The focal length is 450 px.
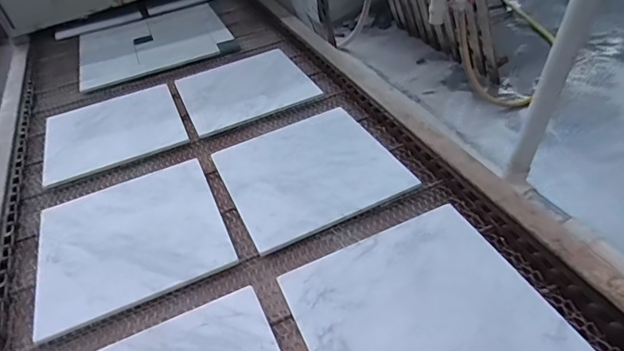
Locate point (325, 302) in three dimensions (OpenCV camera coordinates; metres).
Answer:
(0.019, 0.177, 0.624)

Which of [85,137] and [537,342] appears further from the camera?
[85,137]

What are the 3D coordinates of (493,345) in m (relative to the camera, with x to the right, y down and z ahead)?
(0.221, 0.207, 0.546)

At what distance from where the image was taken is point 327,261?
671 mm

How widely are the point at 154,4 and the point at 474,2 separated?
1342mm

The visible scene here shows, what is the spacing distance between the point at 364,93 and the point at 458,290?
1.808ft

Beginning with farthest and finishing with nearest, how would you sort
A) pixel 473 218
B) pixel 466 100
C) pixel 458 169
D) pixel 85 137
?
pixel 466 100 > pixel 85 137 > pixel 458 169 > pixel 473 218

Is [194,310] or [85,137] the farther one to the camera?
[85,137]

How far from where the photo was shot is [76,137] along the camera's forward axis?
1.031 metres

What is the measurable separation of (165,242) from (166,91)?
1.741 feet

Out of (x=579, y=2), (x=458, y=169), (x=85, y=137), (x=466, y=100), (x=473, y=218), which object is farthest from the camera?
(x=466, y=100)

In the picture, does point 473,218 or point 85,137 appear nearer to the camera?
point 473,218

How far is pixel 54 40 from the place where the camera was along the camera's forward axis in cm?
150.0

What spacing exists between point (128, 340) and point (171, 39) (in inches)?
40.47

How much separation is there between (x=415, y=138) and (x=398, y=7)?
1991 mm

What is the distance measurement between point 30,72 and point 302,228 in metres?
1.097

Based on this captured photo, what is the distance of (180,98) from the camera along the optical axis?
3.674 ft

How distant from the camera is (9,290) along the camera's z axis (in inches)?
28.14

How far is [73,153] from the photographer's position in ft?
3.237

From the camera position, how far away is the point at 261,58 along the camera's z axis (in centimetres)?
122.3

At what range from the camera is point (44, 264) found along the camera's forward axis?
732 mm

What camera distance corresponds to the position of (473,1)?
6.510 feet

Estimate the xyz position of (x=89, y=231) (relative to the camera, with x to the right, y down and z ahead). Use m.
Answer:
(-0.382, 0.096, 0.772)
